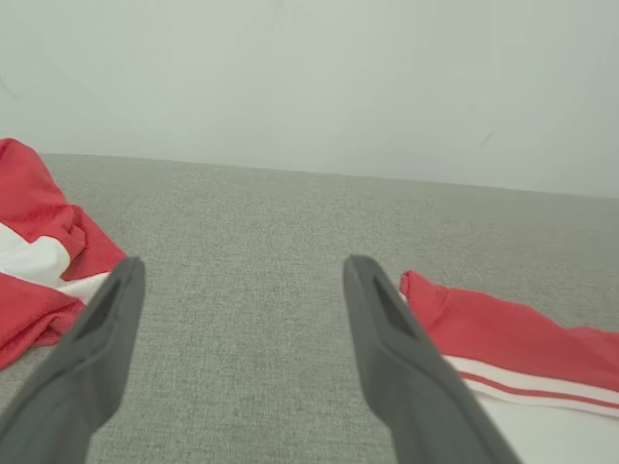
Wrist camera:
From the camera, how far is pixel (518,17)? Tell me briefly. Approximately 57.7 cm.
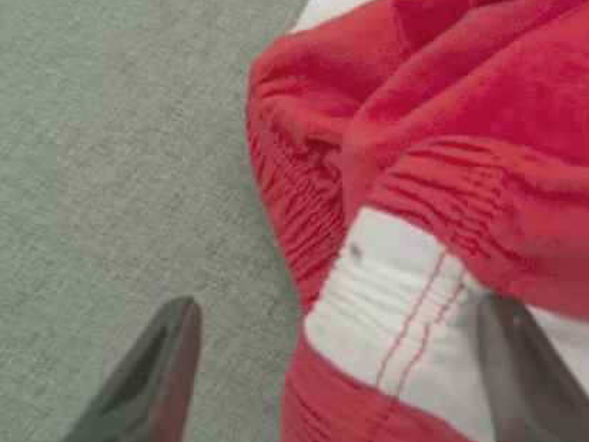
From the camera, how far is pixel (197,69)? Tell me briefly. Approximately 22.6 cm.
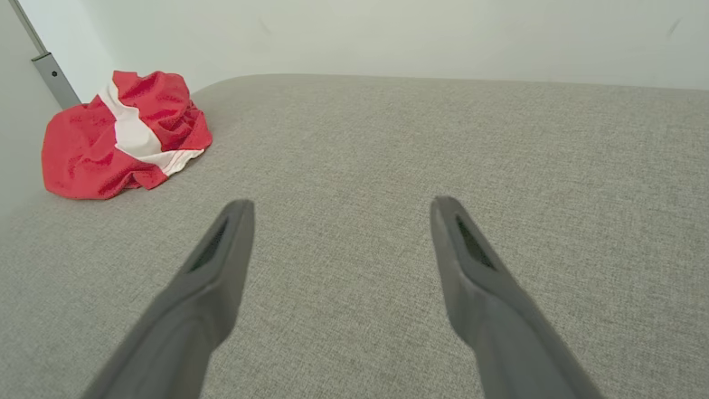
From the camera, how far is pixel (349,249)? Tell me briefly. Approximately 25.7 cm.
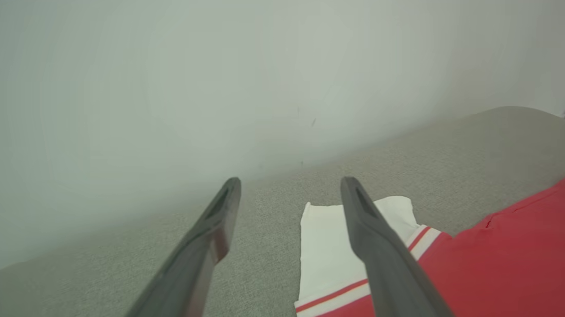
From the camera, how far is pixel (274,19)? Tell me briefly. Approximately 39.1 cm.
